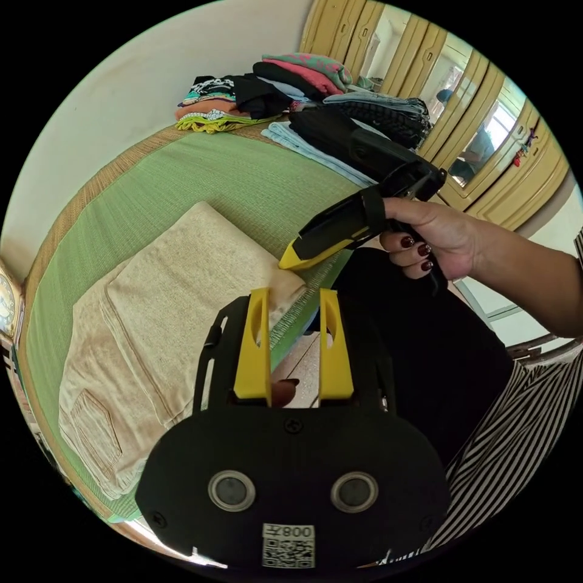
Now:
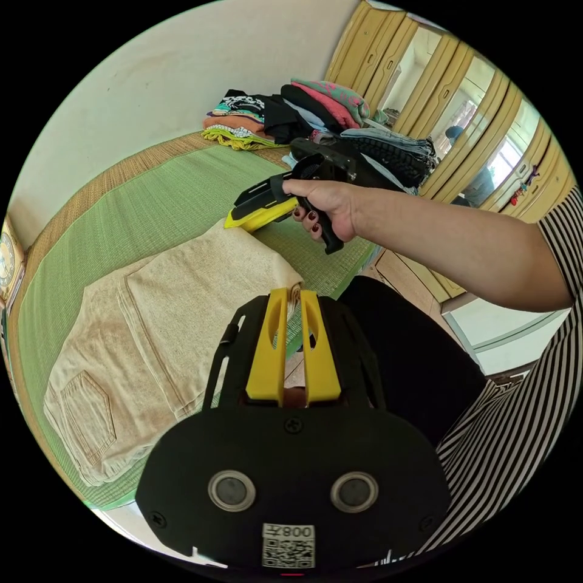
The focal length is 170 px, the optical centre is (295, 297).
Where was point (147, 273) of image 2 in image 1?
[124, 278]
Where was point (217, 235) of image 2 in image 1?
[192, 222]
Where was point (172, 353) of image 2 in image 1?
[156, 361]
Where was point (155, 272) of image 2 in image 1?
[131, 276]
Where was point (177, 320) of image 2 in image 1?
[157, 324]
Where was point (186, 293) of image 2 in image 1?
[162, 293]
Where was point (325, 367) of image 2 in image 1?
moved
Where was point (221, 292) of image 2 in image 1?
[202, 289]
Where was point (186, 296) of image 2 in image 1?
[163, 296]
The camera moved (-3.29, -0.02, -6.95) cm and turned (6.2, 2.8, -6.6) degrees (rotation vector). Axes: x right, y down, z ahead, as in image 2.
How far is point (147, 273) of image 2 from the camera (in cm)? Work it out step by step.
Match in image 1: (124, 278)
Lens distortion: too large to triangulate
Estimated depth ~ 32.9 cm
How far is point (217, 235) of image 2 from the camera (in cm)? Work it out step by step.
Match in image 1: (192, 222)
Lens distortion: too large to triangulate
Estimated depth ~ 41.0 cm
